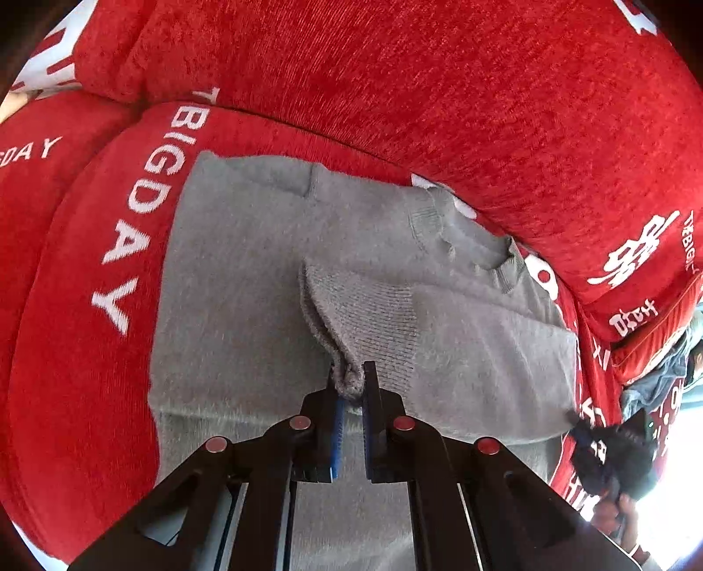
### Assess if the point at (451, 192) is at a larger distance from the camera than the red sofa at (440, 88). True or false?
True.

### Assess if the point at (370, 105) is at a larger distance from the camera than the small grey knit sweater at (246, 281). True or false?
True.

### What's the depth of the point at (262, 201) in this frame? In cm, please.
The point at (262, 201) sits about 15.6 centimeters away.

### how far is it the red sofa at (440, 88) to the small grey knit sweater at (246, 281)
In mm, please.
Around 176 millimeters.

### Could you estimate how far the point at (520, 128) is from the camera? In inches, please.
The camera is 5.7 inches from the point at (520, 128).

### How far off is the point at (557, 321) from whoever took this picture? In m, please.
0.288 meters or so.

